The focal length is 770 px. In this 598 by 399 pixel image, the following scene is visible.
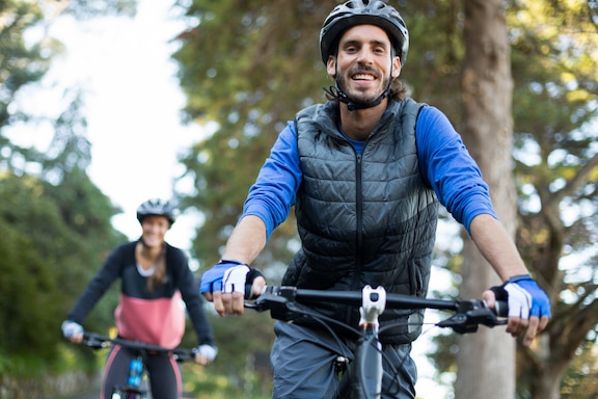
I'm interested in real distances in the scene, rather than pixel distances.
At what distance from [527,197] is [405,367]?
490 inches

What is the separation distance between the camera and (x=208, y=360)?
604cm

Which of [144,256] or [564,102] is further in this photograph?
[564,102]

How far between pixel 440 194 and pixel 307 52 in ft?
32.2

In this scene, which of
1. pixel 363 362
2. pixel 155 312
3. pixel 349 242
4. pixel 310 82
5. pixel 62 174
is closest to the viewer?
pixel 363 362

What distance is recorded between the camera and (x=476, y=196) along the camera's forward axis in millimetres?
2931

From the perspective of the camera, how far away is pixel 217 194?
18652mm

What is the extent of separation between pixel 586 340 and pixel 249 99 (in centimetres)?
707

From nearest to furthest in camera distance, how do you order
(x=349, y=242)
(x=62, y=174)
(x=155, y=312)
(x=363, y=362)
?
(x=363, y=362)
(x=349, y=242)
(x=155, y=312)
(x=62, y=174)

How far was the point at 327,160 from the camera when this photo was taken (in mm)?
3342

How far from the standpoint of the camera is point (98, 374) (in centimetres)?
3215

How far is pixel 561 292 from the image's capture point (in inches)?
486

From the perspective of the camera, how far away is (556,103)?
1347 centimetres

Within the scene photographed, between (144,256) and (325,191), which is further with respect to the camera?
(144,256)

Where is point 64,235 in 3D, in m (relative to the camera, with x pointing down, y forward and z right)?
(1.16, 24.75, -7.57)

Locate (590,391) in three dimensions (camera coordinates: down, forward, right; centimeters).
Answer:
(172, 691, 261)

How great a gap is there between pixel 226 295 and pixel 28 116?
22.8 metres

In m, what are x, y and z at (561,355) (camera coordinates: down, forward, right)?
(2.41, 11.88, 4.04)

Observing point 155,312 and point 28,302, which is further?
point 28,302

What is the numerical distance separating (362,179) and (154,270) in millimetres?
3449

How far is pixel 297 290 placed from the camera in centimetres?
266

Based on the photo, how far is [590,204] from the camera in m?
12.5

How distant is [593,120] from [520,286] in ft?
37.4
